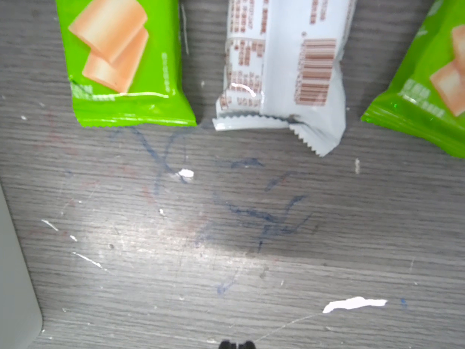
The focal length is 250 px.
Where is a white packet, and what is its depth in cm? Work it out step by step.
Position in the image: (289, 20)
Opposite edges: (225, 57), (340, 69)
Apparent span = sqrt((340 - 225)^2 + (69 - 57)^2) = 116 px
True span ≈ 4.3 cm
Depth = focal length * true span / apparent span = 250 * 4.3 / 116 = 9.3 cm
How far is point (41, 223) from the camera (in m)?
0.14
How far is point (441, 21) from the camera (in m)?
0.09
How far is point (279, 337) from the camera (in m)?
0.15
